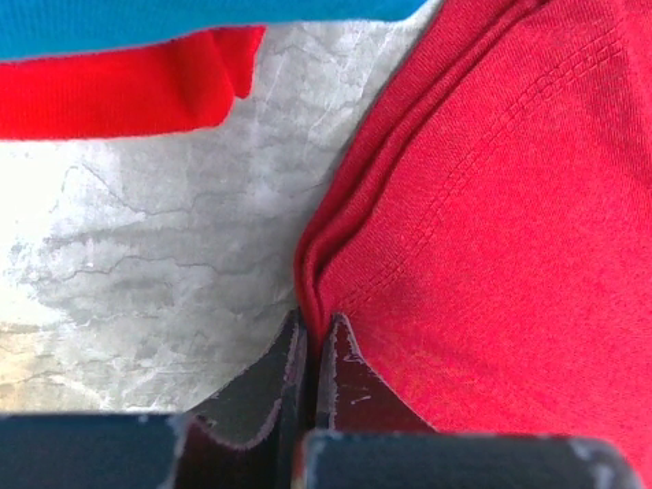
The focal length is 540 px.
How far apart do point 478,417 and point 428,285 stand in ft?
0.197

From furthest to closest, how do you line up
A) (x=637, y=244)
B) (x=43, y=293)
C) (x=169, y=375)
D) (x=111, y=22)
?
1. (x=637, y=244)
2. (x=169, y=375)
3. (x=43, y=293)
4. (x=111, y=22)

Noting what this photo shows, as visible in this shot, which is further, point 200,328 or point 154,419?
point 200,328

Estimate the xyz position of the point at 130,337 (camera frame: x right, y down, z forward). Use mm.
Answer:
(-50, 24, 137)

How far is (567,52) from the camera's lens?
0.143 meters

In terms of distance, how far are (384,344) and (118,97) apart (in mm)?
99

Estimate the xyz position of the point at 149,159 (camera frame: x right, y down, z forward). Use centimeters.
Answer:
(-3.9, -1.9, 12.1)

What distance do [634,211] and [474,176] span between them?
0.209 feet

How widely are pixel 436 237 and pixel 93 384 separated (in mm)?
99

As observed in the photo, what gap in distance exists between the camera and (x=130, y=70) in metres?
0.096

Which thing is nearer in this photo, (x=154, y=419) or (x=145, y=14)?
(x=154, y=419)

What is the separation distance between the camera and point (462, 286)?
15.8 centimetres

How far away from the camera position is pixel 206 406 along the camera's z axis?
8.3cm

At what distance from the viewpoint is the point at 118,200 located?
12.3 centimetres

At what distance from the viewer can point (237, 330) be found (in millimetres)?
147

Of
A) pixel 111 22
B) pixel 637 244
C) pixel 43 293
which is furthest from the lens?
pixel 637 244

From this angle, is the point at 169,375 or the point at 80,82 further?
the point at 169,375

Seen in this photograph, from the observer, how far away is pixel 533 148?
0.151 meters

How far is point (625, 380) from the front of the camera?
200mm

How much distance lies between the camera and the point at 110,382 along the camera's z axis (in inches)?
5.53

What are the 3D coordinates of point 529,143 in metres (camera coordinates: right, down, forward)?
(0.057, -0.028, 0.150)

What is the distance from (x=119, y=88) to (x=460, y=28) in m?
0.083

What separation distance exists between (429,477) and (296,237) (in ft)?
0.369
